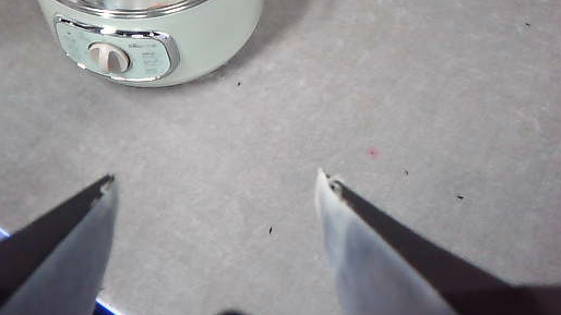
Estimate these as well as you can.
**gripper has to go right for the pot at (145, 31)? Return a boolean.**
false

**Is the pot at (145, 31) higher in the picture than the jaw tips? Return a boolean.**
true

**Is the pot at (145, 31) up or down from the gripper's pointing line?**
down

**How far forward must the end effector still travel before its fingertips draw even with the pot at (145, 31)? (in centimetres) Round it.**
31 cm

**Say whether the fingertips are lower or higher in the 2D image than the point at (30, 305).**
higher

